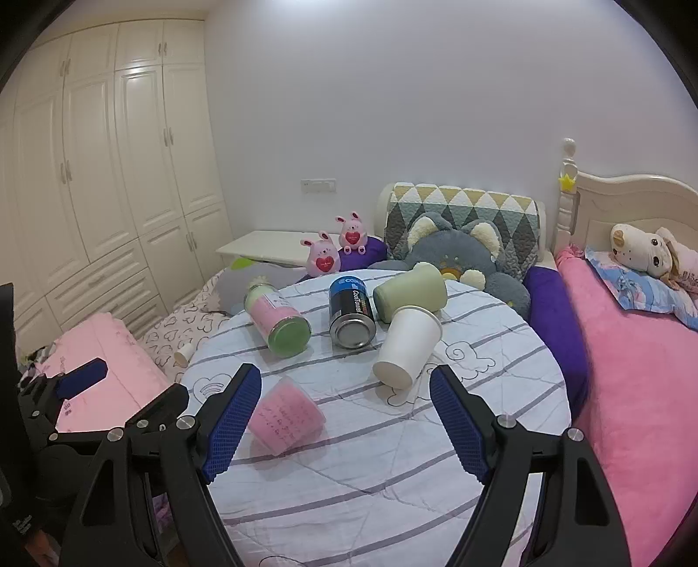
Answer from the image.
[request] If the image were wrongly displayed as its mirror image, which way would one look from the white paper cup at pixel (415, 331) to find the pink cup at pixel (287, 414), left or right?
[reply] right
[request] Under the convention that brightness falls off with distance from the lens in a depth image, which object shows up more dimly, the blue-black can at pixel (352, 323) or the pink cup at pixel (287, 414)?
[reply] the blue-black can
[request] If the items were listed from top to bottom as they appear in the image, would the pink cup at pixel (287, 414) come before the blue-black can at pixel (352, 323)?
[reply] no
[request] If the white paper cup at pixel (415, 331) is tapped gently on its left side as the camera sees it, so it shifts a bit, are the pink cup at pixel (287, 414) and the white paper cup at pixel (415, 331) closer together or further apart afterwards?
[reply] further apart
